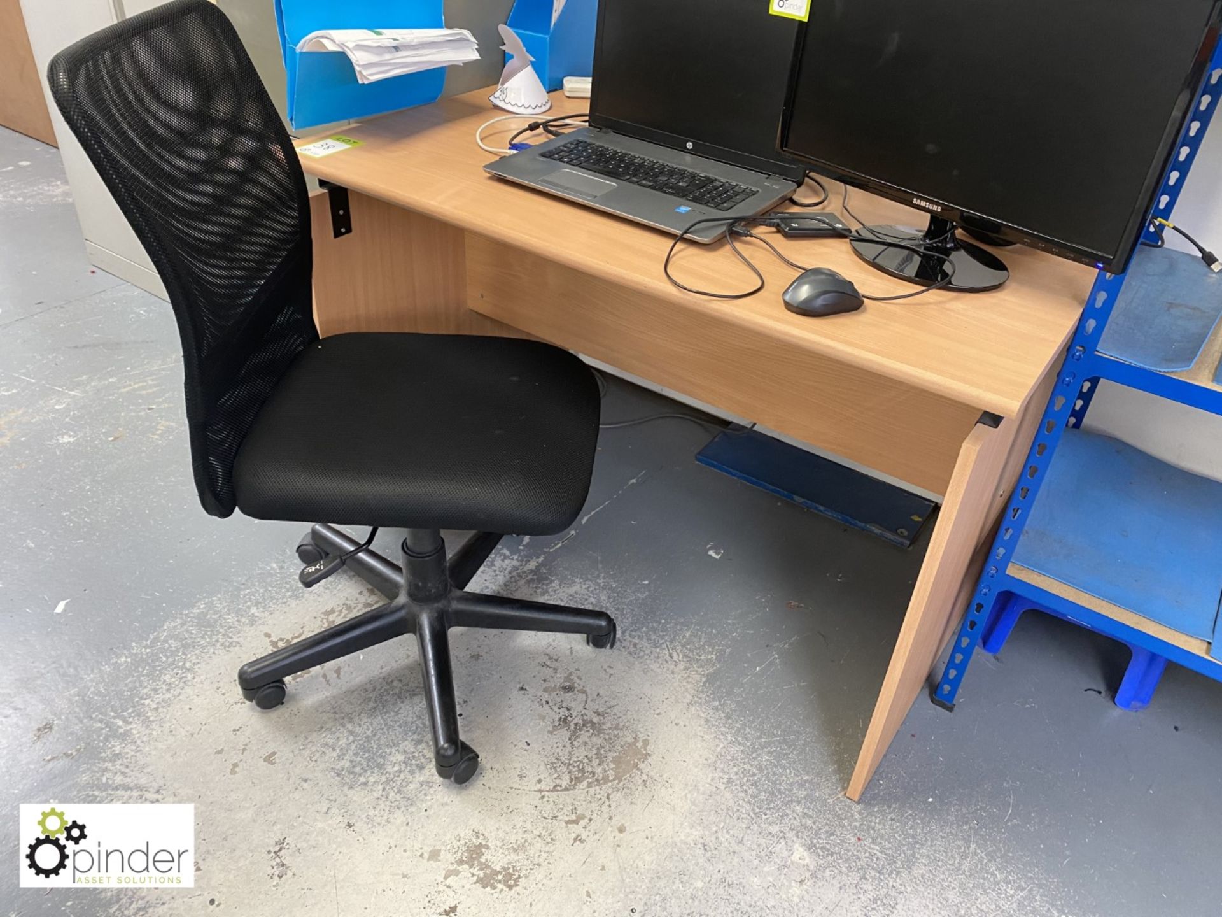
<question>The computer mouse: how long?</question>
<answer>9 cm</answer>
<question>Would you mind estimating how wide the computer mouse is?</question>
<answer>6 cm</answer>
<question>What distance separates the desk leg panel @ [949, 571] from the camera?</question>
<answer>156 cm</answer>
